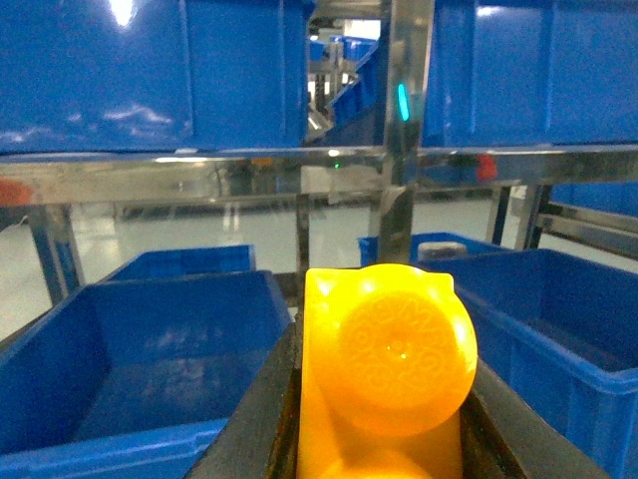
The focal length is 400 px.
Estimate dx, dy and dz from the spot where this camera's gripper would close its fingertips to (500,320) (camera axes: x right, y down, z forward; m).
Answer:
(0.234, 0.081, 0.463)

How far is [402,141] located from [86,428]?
2.091 feet

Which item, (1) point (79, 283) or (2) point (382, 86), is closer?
(2) point (382, 86)

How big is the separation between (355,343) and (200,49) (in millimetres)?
453

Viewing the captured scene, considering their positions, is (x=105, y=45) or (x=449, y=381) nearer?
(x=449, y=381)

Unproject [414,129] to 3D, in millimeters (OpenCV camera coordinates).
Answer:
(88, -120, 409)

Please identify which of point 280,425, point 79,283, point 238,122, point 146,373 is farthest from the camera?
point 79,283

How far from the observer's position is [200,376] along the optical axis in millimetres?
760

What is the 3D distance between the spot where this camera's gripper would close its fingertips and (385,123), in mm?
344

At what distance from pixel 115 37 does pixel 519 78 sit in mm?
440

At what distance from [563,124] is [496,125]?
0.088 m

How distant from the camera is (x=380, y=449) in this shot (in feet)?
0.224

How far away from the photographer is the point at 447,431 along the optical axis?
71mm

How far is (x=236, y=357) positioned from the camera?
2.712 feet

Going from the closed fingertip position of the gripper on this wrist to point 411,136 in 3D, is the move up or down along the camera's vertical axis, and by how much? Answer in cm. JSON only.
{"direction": "up", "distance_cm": 13.6}

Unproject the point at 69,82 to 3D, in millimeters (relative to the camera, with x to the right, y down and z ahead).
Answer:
(-262, -168, 407)

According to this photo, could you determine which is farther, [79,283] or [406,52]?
[79,283]

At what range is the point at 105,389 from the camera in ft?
2.369

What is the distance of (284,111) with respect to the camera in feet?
1.537

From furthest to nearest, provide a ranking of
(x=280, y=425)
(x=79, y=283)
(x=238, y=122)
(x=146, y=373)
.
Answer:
(x=79, y=283)
(x=146, y=373)
(x=238, y=122)
(x=280, y=425)

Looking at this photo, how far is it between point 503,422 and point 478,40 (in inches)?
18.91

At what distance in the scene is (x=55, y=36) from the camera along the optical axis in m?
0.394

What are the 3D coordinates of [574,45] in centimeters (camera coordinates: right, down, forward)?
(28.5, -23.3, 46.3)

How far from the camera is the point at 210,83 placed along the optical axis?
0.442 metres

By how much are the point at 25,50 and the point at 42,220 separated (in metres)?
0.853

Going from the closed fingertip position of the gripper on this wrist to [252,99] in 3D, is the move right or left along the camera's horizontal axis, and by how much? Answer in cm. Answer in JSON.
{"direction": "left", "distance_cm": 9.4}

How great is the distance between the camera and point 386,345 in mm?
64
